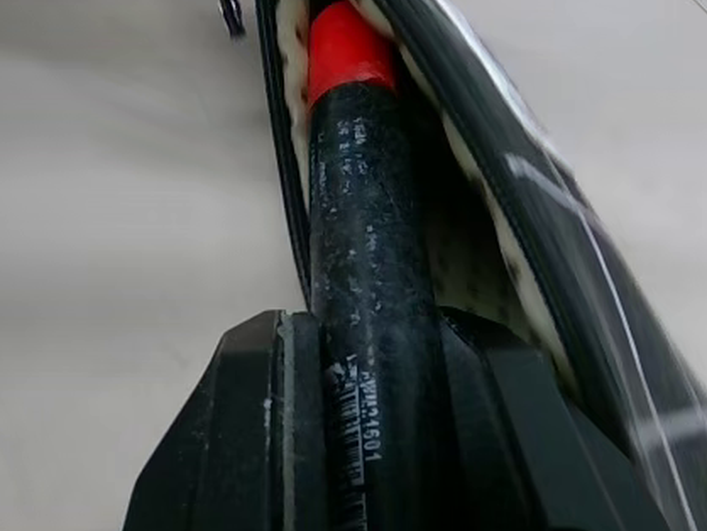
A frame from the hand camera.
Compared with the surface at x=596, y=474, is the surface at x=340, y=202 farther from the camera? yep
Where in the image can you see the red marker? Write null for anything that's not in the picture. x=359, y=220
